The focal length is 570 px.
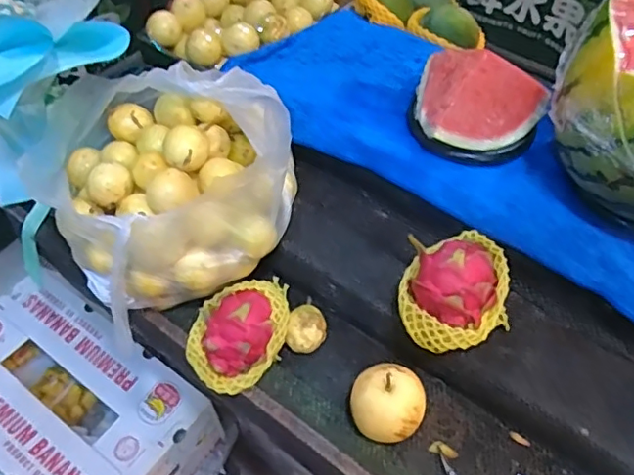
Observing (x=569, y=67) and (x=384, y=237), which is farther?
(x=384, y=237)

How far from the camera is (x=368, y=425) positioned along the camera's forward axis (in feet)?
1.894

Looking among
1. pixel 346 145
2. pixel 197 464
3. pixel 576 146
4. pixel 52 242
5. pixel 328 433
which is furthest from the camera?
pixel 197 464

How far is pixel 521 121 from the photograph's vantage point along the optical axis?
659 millimetres

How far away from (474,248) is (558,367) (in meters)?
0.155

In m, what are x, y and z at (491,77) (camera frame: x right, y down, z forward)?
(0.196, -0.179, 0.639)

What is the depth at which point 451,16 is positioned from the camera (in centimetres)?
83.6

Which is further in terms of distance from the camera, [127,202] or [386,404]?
[127,202]

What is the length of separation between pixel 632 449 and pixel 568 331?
13.1 centimetres

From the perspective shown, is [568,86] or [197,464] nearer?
[568,86]

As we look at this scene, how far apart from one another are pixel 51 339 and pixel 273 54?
0.750 m

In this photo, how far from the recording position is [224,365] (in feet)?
2.061

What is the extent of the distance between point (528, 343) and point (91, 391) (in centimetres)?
85.7

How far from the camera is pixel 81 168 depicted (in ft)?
2.265

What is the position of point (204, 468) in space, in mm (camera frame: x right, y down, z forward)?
(-230, 475, 1182)

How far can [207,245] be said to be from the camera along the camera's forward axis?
0.643m

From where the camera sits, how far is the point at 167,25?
82.1cm

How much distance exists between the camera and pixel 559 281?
25.62 inches

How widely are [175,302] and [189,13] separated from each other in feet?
1.431

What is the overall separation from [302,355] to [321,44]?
1.427 feet

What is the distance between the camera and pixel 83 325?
117.1 cm

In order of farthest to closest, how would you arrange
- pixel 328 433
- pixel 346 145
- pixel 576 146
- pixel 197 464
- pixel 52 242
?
pixel 197 464 > pixel 52 242 > pixel 346 145 > pixel 328 433 > pixel 576 146

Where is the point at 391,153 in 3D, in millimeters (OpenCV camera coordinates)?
(89, -99, 680)
